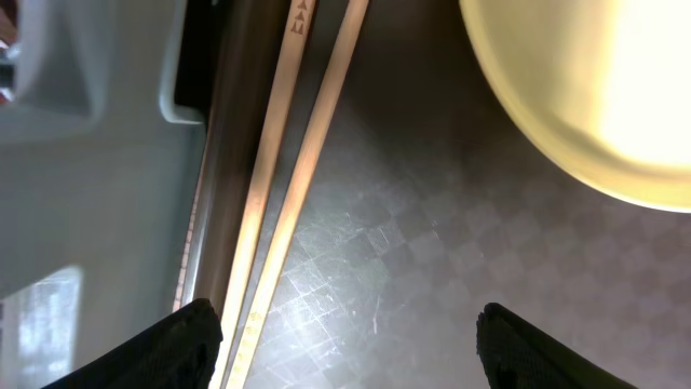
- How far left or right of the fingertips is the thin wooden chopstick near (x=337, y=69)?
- left 0.3 cm
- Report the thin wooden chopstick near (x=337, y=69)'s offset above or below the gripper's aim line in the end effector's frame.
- up 5.7 cm
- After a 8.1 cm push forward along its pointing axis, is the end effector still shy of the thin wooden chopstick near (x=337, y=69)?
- no
